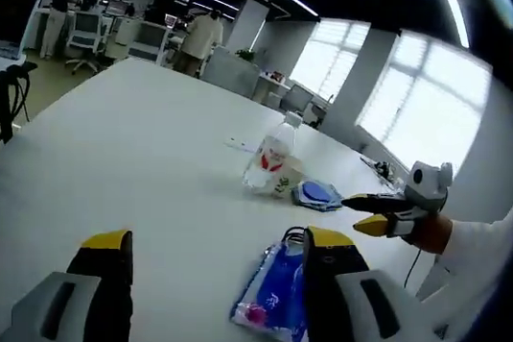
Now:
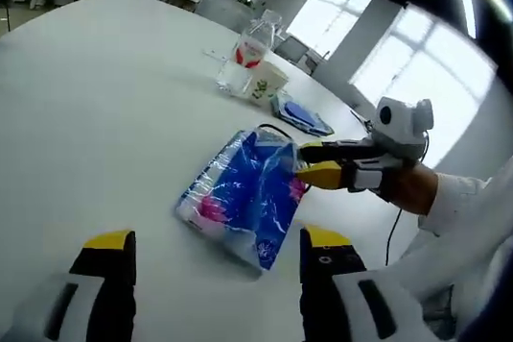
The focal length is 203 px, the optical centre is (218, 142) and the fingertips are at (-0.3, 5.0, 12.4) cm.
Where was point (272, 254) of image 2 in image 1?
[302, 331]
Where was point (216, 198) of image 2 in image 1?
[259, 306]
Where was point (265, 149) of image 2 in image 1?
[294, 257]
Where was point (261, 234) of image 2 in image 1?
[294, 324]
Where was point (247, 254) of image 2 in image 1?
[284, 339]
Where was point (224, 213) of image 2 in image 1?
[266, 313]
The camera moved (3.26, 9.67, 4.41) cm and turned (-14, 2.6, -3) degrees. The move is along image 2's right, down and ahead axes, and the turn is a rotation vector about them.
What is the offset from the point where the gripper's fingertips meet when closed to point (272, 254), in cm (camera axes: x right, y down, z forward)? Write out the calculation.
Match in image 1: (302, 331)
Lens distortion: too large to triangulate
Depth ≈ 16.1 cm
Right of the camera ≈ 5.0 cm
Down from the camera ≈ 10.2 cm
From the fingertips = (right, down, depth) - fingertips = (5.0, 10.2, 16.1) - (-0.3, 5.0, 12.4) = (5.3, 5.2, 3.7) cm
Between the fingers? no
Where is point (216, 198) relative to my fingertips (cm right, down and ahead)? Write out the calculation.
Match in image 1: (259, 306)
Lens distortion: too large to triangulate
Depth ≈ 17.5 cm
Right of the camera = (x - centre x) · depth / focal length = (216 - 218) · 17.5 / 203 = -0.2 cm
Down from the camera = (y - centre y) · depth / focal length = (198 - 142) · 17.5 / 203 = 4.8 cm
From the fingertips = (right, down, depth) - fingertips = (-0.2, 4.8, 17.5) - (-0.3, 5.0, 12.4) = (0.1, -0.2, 5.1) cm
Between the fingers? no
